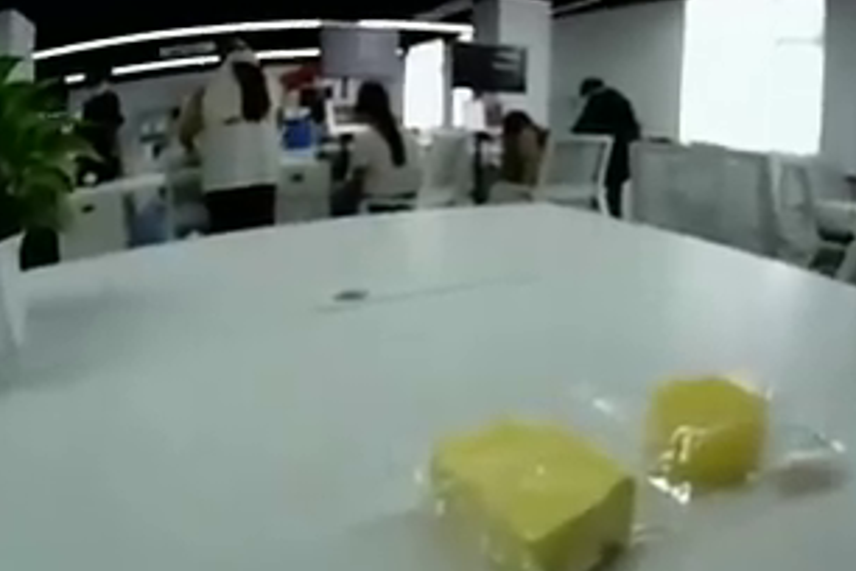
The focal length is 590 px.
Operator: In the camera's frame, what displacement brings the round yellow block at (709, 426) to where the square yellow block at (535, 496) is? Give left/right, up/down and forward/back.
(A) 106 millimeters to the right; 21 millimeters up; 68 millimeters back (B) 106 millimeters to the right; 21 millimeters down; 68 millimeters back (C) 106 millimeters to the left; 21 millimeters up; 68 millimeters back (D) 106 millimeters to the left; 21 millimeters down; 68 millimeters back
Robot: (D)
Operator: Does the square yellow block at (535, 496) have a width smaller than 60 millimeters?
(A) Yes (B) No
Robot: (B)
